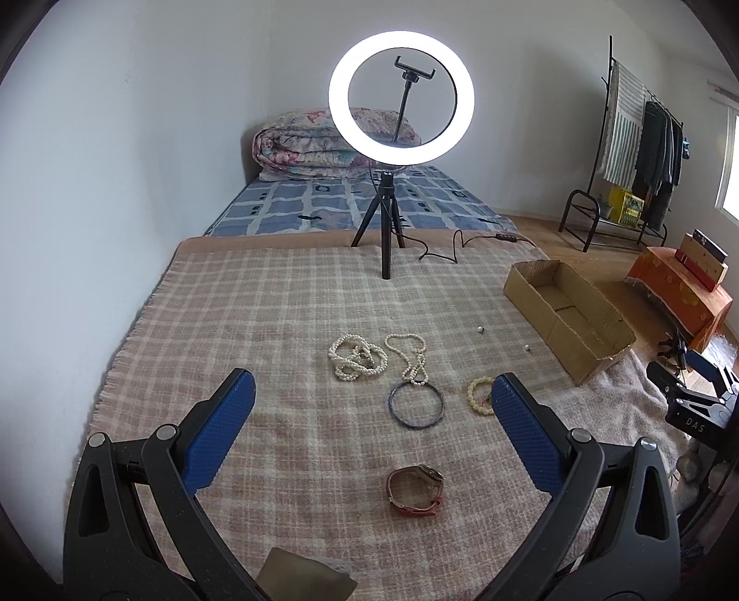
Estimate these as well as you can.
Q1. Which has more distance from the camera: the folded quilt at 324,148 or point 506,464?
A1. The folded quilt at 324,148

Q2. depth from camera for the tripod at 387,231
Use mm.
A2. 552 millimeters

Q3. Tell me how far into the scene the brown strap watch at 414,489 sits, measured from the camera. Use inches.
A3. 9.6 inches

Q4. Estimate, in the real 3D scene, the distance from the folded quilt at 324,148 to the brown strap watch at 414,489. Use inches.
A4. 48.8 inches

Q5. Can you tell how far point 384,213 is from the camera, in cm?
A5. 54.2 centimeters

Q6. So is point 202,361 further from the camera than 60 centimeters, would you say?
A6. No

